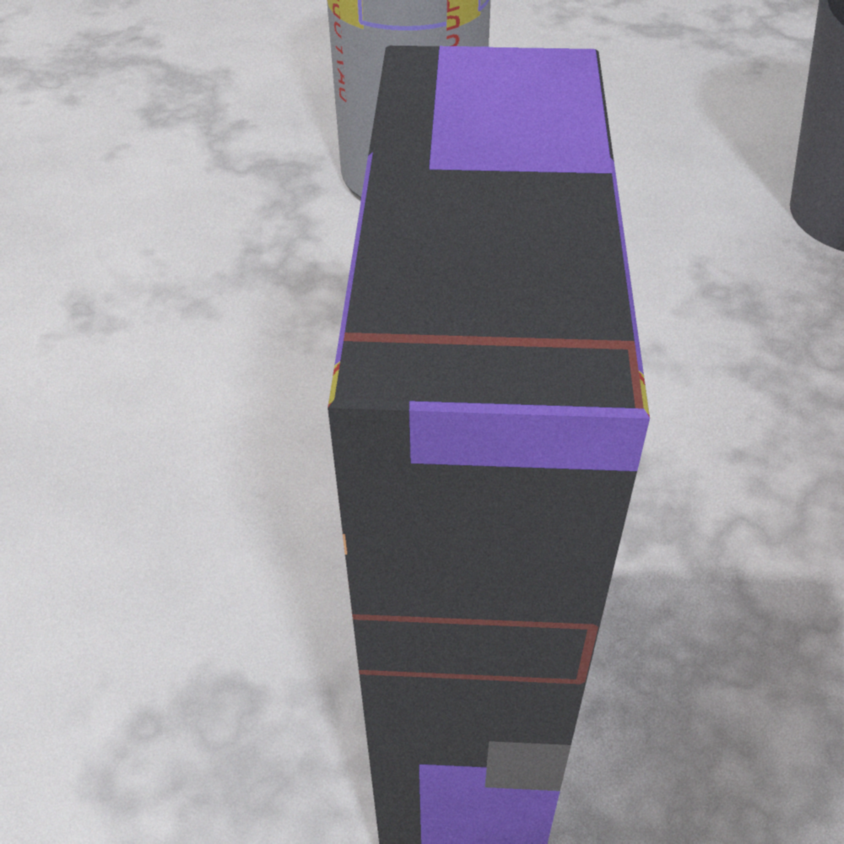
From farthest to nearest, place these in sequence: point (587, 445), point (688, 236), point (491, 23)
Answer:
point (491, 23) > point (688, 236) > point (587, 445)

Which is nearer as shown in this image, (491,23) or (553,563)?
(553,563)

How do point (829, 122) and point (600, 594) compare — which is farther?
point (829, 122)

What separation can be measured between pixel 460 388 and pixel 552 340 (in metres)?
0.015

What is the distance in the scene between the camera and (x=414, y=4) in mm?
365

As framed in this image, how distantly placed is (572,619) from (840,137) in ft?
0.994

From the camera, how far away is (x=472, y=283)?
0.438ft

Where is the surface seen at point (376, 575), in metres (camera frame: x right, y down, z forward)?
(-0.007, 0.023, 0.146)

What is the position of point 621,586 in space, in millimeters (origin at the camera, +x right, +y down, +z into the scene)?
(62, 51, 306)

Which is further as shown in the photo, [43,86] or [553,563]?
[43,86]

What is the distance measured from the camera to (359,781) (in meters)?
0.265

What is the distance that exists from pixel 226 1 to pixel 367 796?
48.3 cm

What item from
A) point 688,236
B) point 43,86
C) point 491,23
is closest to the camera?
point 688,236

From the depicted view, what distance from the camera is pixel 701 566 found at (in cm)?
31.1

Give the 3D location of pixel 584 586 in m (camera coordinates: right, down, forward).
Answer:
(0.024, 0.024, 0.145)

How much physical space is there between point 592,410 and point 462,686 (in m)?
0.072

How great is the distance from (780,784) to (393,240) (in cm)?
20.1

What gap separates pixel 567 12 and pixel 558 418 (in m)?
0.512

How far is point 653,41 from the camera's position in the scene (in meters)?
0.542

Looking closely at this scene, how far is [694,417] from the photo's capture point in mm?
354

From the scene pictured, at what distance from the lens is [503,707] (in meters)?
0.175

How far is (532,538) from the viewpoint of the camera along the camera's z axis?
137mm

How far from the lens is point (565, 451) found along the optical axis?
0.123 meters
